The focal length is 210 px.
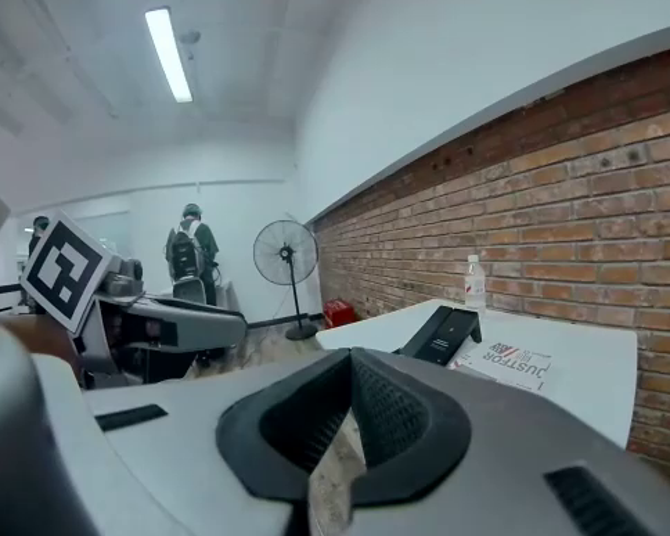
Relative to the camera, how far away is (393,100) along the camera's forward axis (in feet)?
2.657

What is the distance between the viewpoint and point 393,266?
1.293 m

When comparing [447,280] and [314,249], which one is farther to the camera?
[314,249]

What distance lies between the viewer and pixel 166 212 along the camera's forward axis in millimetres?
2545

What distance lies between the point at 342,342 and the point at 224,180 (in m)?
3.079

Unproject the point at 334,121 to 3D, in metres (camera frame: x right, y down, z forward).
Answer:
(-0.022, -1.228, 1.511)

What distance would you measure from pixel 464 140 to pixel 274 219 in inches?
110.67

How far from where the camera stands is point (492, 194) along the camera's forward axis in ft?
2.012

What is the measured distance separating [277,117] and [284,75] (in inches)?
36.31

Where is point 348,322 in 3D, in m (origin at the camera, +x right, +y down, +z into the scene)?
(0.112, 0.476, 1.822)

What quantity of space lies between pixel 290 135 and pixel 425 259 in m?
3.148

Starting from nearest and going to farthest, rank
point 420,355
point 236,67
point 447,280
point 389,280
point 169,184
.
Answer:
point 420,355 < point 447,280 < point 389,280 < point 236,67 < point 169,184

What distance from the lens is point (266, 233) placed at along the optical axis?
2.591 m

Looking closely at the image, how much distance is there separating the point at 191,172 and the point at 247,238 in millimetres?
1320

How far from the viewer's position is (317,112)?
6.145 feet

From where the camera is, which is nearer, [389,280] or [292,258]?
[389,280]

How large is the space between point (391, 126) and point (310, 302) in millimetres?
2819

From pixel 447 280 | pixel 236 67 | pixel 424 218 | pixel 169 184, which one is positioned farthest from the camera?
pixel 169 184

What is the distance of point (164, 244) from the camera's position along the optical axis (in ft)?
8.434

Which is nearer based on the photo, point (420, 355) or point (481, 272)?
point (420, 355)

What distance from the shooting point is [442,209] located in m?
0.857

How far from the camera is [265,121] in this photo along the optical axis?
284.8cm

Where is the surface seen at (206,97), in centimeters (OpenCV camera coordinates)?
(-184.1, -230.3, 213.3)
